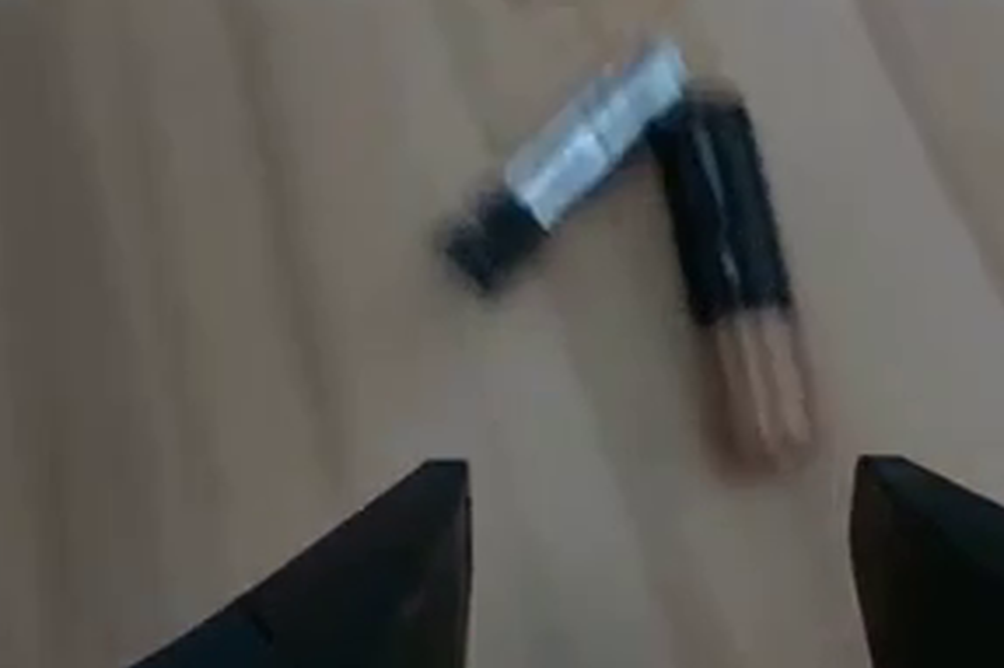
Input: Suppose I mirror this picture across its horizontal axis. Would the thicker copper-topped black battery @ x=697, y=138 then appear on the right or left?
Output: Right.
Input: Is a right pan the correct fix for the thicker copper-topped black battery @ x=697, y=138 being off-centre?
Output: Yes.
